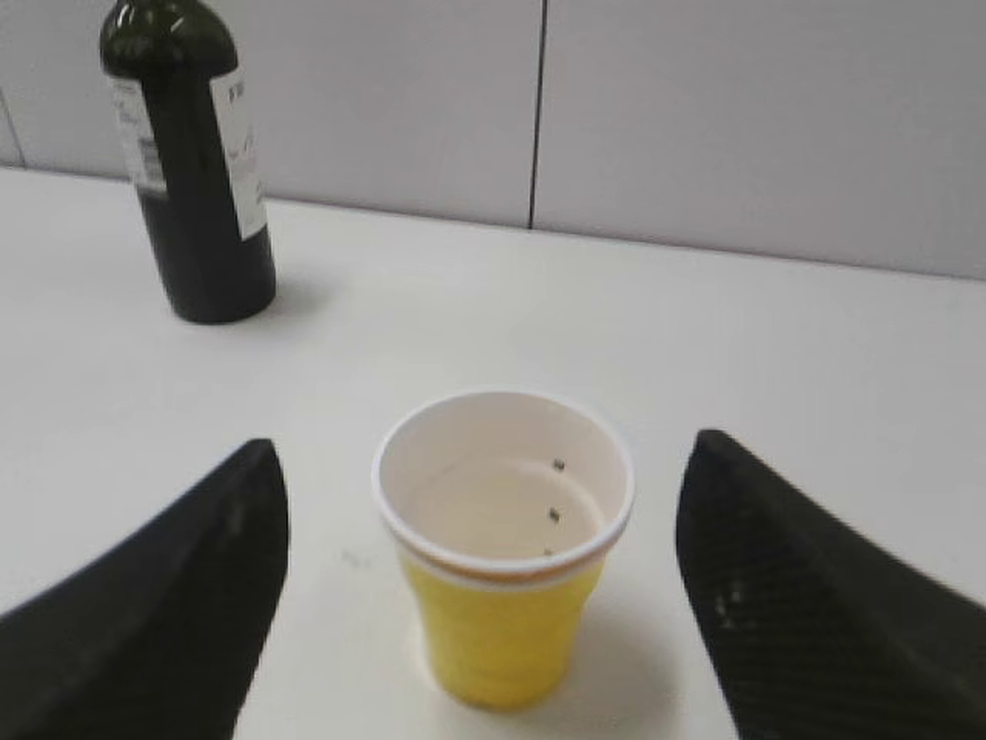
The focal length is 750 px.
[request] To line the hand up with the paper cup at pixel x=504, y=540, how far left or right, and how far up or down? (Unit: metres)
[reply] 0.006m right, 0.079m down
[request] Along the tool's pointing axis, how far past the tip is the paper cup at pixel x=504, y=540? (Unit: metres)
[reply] 0.087m
